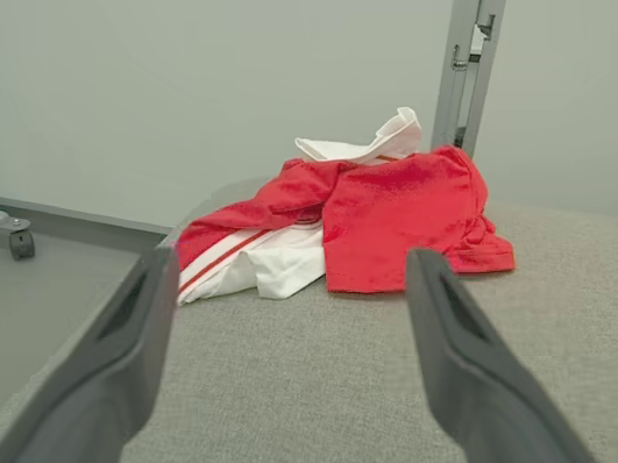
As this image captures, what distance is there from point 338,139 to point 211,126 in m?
0.21

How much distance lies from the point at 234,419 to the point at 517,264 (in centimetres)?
24.5

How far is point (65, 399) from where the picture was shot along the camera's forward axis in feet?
0.23

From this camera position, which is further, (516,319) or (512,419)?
(516,319)

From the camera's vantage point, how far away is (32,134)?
999 mm

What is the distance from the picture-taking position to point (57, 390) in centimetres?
7.1

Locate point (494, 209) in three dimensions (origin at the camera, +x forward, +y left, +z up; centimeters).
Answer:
(52.9, -16.9, 2.0)

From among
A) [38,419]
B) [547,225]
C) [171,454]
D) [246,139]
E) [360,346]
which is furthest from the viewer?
[246,139]

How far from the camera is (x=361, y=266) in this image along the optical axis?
1.308ft

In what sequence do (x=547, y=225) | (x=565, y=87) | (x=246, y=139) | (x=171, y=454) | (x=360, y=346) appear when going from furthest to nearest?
(x=246, y=139)
(x=565, y=87)
(x=547, y=225)
(x=360, y=346)
(x=171, y=454)

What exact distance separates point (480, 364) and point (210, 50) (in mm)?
836

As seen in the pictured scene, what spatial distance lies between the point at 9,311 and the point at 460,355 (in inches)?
40.91

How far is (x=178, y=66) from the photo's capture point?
2.852 ft

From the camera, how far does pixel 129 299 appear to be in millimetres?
91

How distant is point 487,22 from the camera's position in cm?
74.5

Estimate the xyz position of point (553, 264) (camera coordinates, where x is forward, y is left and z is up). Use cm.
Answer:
(43.4, -18.3, -2.5)

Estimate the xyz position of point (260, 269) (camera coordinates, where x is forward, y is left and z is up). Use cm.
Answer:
(38.5, 3.3, -2.6)

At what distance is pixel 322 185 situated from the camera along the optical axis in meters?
0.45

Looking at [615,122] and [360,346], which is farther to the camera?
[615,122]

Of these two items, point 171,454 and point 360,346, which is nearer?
point 171,454

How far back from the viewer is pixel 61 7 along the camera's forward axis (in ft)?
2.84

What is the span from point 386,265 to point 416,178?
9.8cm
